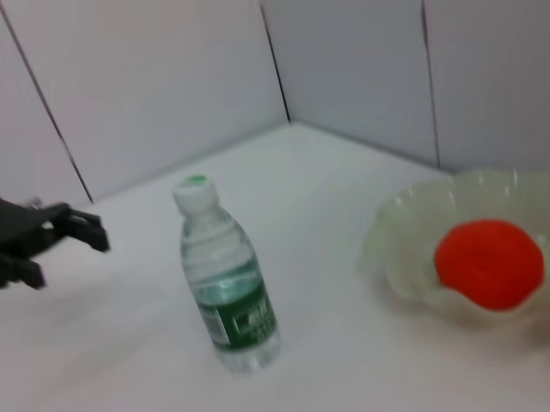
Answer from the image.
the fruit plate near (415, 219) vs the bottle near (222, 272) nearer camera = bottle
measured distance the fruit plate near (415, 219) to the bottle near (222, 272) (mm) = 234
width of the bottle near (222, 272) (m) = 0.057
